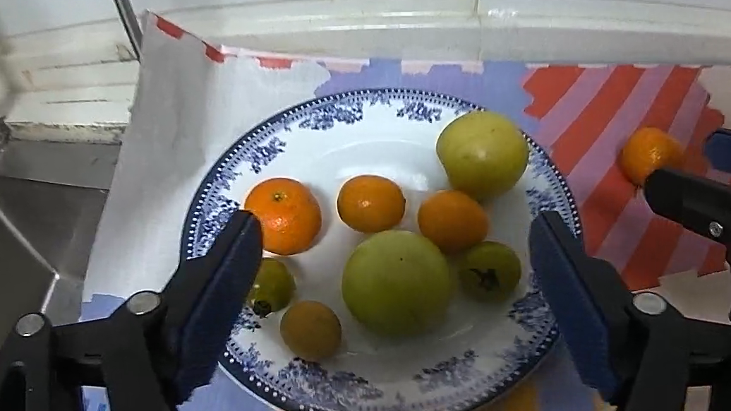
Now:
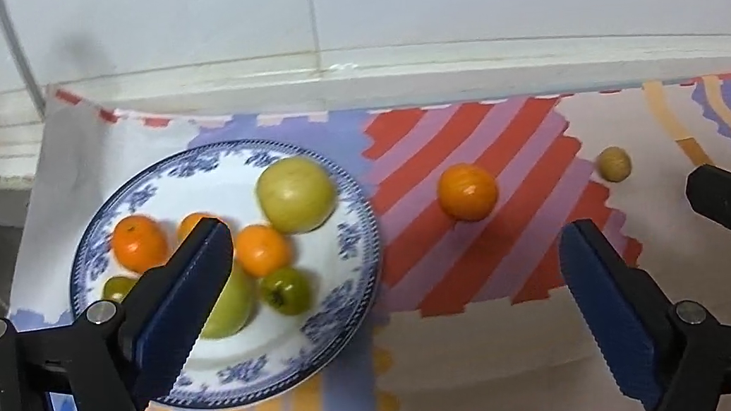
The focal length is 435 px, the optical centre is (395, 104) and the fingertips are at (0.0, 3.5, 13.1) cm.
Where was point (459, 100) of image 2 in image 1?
[615, 61]
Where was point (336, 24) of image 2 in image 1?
out of view
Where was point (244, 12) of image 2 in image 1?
out of view
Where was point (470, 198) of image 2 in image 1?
[657, 165]
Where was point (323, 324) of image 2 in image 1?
[535, 308]
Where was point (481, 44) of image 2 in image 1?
[637, 5]
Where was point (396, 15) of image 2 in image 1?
out of view
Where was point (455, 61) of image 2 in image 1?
[613, 20]
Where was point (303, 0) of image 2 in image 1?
out of view
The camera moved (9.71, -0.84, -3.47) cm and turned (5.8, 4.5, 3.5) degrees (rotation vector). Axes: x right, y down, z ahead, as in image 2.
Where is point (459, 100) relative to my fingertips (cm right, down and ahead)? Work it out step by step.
Match in image 1: (615, 61)
Lens distortion: too large to triangulate
Depth by eye ≈ 38.1 cm
Right of the camera = (x − centre x) × depth ÷ focal length = (459 − 395) × 38.1 ÷ 435 = 5.6 cm
Down from the camera = (y − centre y) × depth ÷ focal length = (100 − 104) × 38.1 ÷ 435 = -0.4 cm
Offset = (right, down, depth) − fingertips = (5.6, -0.4, 38.1) − (0.0, 3.5, 13.1) = (5.6, -3.9, 25.0) cm
Would closing now pinch that exact spot? no
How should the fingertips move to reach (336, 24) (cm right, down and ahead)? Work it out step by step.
Match in image 1: out of view, so can't triangulate
Depth by eye ≈ 34.9 cm
Right of the camera = (x − centre x) × depth ÷ focal length = (336 − 395) × 34.9 ÷ 435 = -4.7 cm
Down from the camera = (y − centre y) × depth ÷ focal length = (24 − 104) × 34.9 ÷ 435 = -6.4 cm
Offset = (right, down, depth) − fingertips = (-4.7, -6.4, 34.9) − (0.0, 3.5, 13.1) = (-4.7, -9.9, 21.8) cm
Would closing now pinch that exact spot? no
